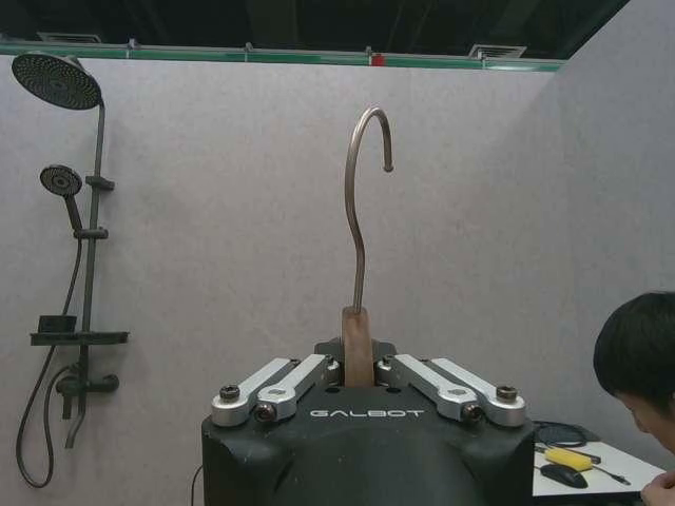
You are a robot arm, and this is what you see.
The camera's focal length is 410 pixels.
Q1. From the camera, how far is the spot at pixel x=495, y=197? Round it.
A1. About 161 cm from the camera.

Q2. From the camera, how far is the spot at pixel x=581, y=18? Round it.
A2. About 407 cm from the camera.

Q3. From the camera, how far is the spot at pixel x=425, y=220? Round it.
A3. About 158 cm from the camera.

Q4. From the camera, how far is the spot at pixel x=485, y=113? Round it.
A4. About 166 cm from the camera.

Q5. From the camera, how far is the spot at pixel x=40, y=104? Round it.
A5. About 153 cm from the camera.

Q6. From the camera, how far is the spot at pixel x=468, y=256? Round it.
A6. About 157 cm from the camera.

